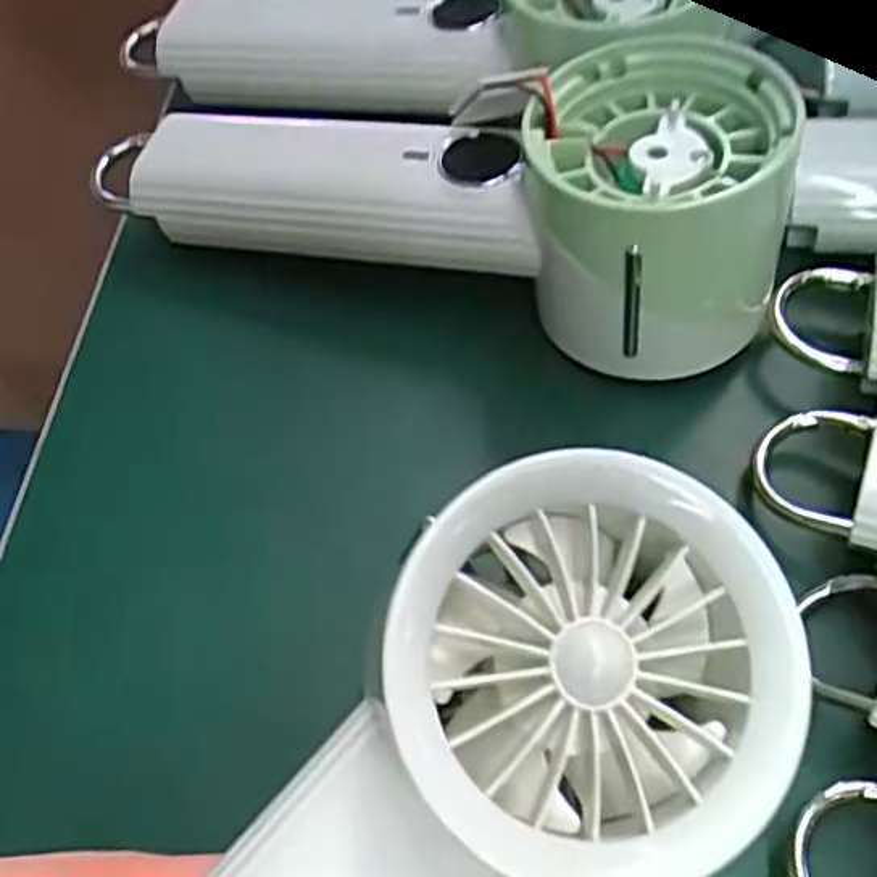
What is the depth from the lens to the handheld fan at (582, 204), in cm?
24.8
